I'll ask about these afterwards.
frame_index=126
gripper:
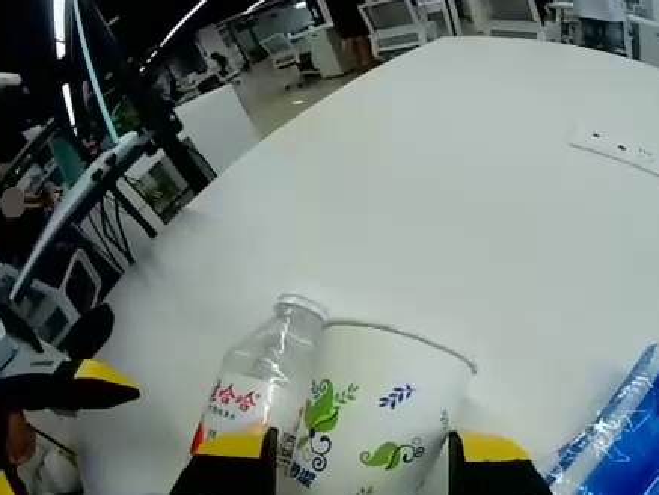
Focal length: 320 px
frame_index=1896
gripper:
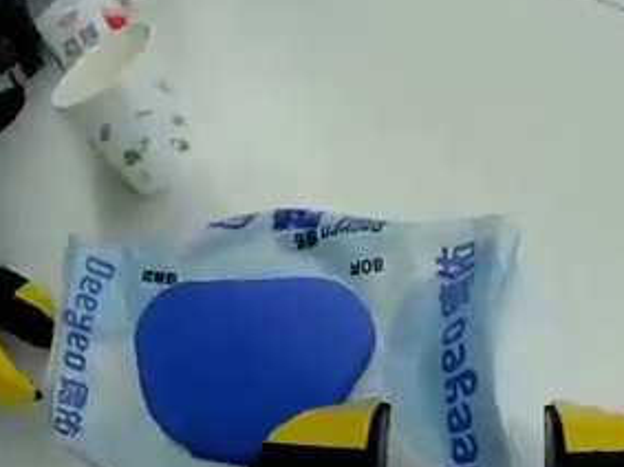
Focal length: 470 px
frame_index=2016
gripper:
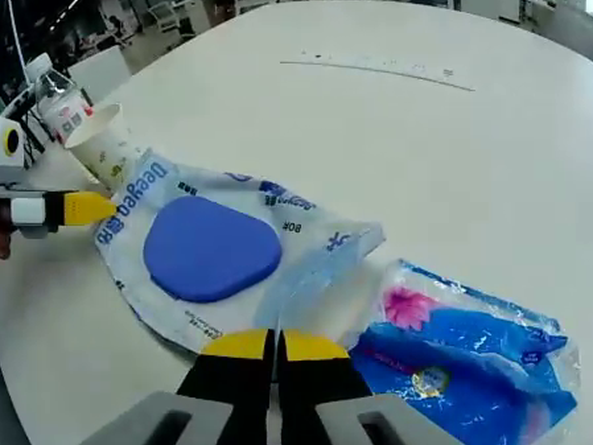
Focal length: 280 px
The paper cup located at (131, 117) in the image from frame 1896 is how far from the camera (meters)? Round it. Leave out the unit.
0.22
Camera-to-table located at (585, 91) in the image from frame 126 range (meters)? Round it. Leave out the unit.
0.32
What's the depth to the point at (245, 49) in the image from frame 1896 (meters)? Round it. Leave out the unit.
0.34
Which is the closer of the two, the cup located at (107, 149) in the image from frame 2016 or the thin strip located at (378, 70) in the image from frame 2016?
cup
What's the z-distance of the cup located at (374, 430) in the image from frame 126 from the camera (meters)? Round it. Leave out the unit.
0.09
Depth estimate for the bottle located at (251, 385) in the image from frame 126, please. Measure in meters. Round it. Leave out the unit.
0.13
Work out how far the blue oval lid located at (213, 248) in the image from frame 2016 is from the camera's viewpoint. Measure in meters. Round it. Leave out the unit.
0.18
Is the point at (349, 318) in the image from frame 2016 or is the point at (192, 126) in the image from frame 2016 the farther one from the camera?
point at (192, 126) in the image from frame 2016
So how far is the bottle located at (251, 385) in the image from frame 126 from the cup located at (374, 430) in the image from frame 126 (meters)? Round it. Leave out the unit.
0.06
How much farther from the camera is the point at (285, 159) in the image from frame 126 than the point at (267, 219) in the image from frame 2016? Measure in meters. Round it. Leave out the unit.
0.23
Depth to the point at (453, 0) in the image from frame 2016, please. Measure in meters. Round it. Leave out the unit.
1.69
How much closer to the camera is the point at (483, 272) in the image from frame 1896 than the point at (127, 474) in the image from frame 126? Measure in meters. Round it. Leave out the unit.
0.03
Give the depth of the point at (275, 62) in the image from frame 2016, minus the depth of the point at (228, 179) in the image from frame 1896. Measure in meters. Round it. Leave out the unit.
0.14
